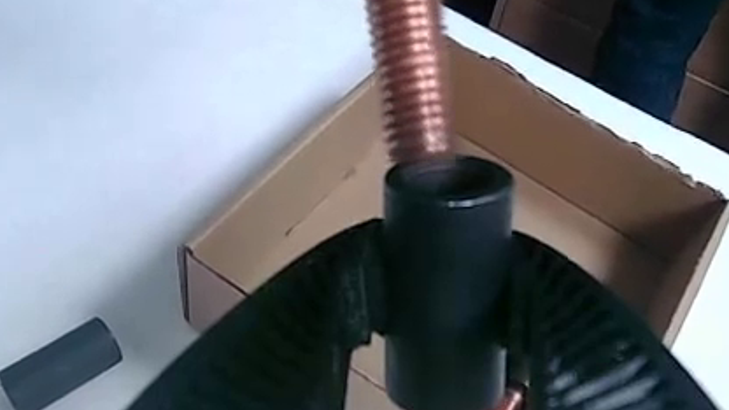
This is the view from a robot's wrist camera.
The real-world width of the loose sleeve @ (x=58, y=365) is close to 18 mm.
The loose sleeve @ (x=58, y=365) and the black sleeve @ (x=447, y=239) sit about 200 mm from each other.
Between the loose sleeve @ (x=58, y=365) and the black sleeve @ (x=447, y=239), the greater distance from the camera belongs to the loose sleeve.
